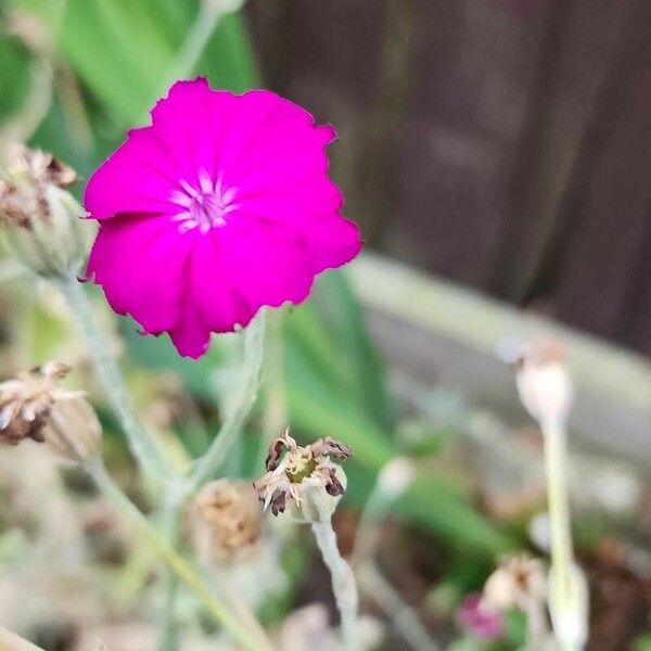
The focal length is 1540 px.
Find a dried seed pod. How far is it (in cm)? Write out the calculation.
Pixel: (303, 477)
Opposite edges: (259, 498), (352, 454)
Apparent size = sqrt((352 - 259)^2 + (498 - 454)^2) = 103 px
Physical size ≈ 1.1 cm
Depth = focal length * physical size / apparent size = 1540 * 1.1 / 103 = 16.4 cm
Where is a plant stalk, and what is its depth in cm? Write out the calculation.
Pixel: (113, 382)
Opposite edges: (65, 278), (158, 482)
Apparent size = sqrt((158 - 65)^2 + (482 - 278)^2) = 224 px
Physical size ≈ 2.7 cm
Depth = focal length * physical size / apparent size = 1540 * 2.7 / 224 = 18.6 cm
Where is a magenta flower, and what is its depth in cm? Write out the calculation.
Pixel: (216, 214)
Opposite edges: (110, 301), (331, 127)
Apparent size = sqrt((331 - 110)^2 + (301 - 127)^2) = 281 px
Physical size ≈ 3.0 cm
Depth = focal length * physical size / apparent size = 1540 * 3.0 / 281 = 16.4 cm
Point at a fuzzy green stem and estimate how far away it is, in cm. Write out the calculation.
Pixel: (558, 525)
Opposite edges: (553, 421), (564, 649)
Apparent size = sqrt((564 - 553)^2 + (649 - 421)^2) = 228 px
Physical size ≈ 3.0 cm
Depth = focal length * physical size / apparent size = 1540 * 3.0 / 228 = 20.3 cm
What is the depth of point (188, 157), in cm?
17.1
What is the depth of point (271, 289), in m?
0.16
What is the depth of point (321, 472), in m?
0.16
